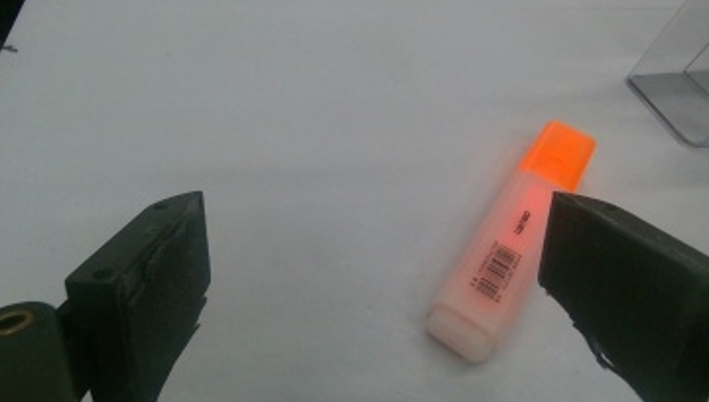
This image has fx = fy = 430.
**Question:** What distance is the point at column 103, row 261 from the camera at?
**Answer:** Maybe 6.8 cm.

**Question:** Work out how far the point at column 42, row 101 is from the camera's viewpoint.
**Answer:** I'd say 18.7 cm.

**Question:** what is distance of the point at column 217, row 265 to the camera
**Answer:** Maybe 15.2 cm.

